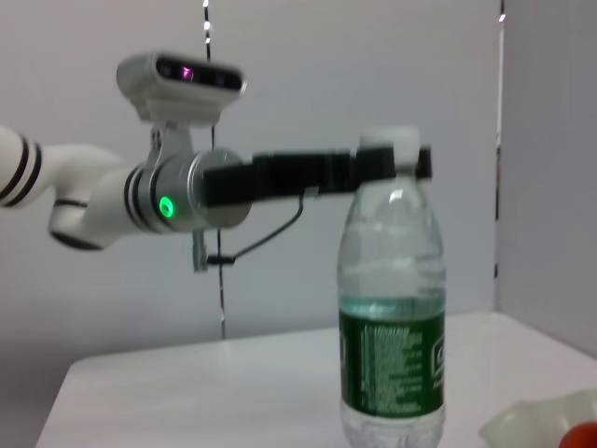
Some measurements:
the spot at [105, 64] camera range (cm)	69
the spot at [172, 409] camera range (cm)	57
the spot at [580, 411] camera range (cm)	43
